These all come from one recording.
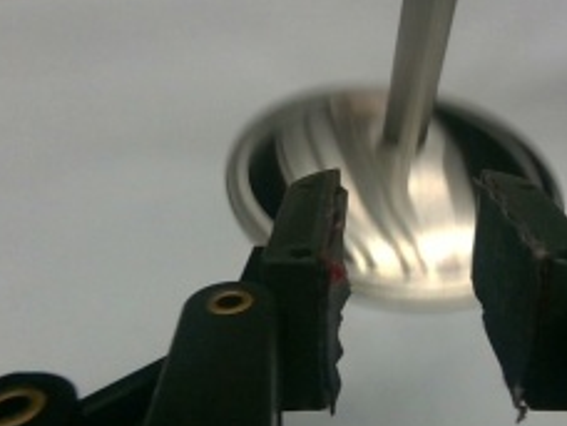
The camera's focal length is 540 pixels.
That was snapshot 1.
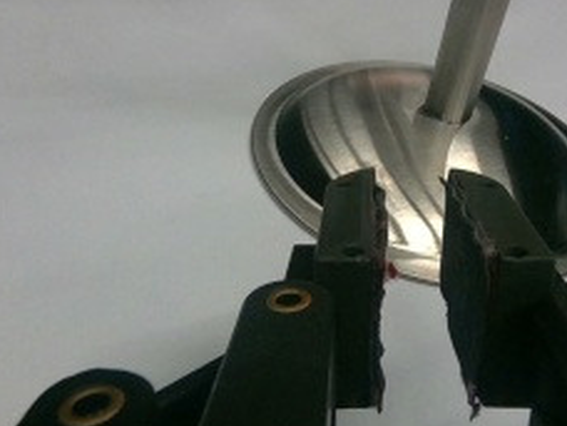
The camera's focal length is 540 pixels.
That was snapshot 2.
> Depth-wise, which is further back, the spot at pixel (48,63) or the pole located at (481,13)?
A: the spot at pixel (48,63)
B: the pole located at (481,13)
A: the spot at pixel (48,63)
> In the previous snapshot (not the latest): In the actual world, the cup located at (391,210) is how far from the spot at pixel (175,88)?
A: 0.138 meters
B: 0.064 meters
A: 0.138 meters
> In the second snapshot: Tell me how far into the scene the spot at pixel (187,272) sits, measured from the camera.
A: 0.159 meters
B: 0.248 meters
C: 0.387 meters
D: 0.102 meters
A: 0.159 meters
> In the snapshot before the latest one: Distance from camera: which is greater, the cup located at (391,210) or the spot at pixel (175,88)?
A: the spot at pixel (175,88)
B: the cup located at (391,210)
A: the spot at pixel (175,88)
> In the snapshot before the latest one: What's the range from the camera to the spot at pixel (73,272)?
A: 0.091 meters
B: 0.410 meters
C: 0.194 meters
C: 0.194 meters
